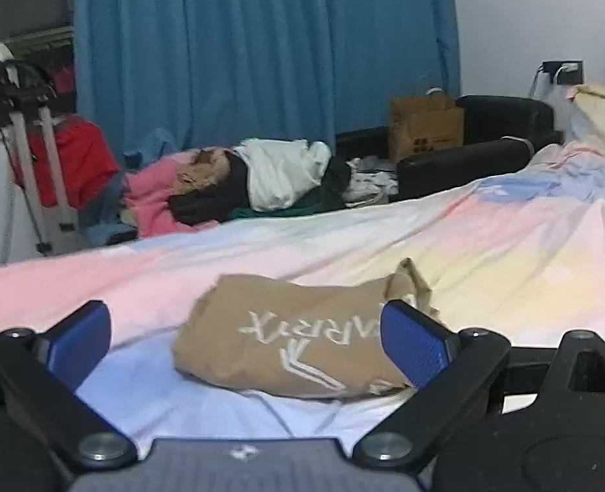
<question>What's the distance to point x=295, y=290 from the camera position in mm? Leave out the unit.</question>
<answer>552</answer>
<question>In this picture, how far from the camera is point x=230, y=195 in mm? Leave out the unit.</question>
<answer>1403</answer>
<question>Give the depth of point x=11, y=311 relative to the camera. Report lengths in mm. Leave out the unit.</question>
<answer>623</answer>
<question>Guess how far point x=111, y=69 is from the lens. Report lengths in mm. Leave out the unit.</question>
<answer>1564</answer>
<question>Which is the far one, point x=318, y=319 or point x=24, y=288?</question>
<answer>point x=24, y=288</answer>
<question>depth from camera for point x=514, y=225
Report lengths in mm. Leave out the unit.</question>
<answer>769</answer>
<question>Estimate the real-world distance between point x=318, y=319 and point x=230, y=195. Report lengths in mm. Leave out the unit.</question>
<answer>963</answer>
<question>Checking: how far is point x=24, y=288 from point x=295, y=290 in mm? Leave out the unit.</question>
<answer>444</answer>
